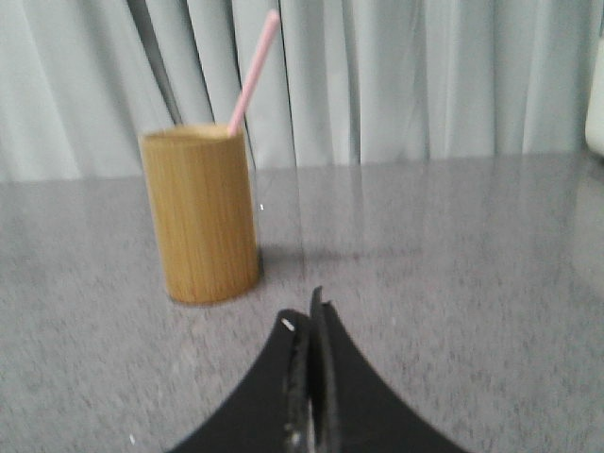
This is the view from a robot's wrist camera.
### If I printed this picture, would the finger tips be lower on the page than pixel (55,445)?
No.

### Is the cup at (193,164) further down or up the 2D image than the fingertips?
In the 2D image, the cup at (193,164) appears further up.

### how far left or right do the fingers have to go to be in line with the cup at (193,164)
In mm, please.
81 mm to the left, more or less.

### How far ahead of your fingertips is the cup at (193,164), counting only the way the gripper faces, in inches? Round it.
Still 9 in.

